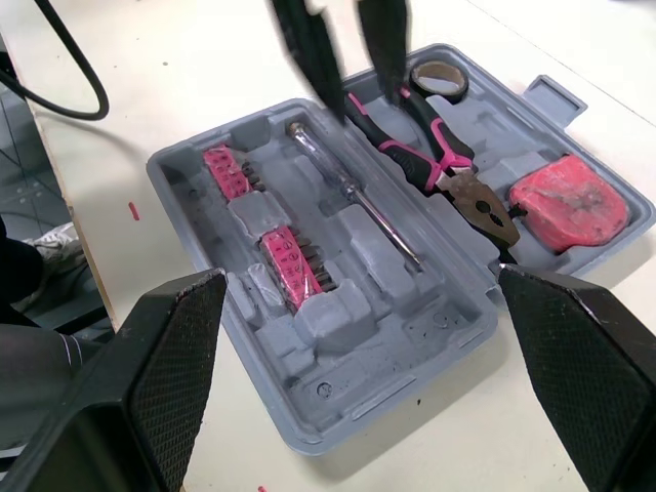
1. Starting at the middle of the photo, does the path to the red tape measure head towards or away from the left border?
Away from
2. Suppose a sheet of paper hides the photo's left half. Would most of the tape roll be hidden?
No
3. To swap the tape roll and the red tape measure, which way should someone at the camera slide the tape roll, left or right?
Right
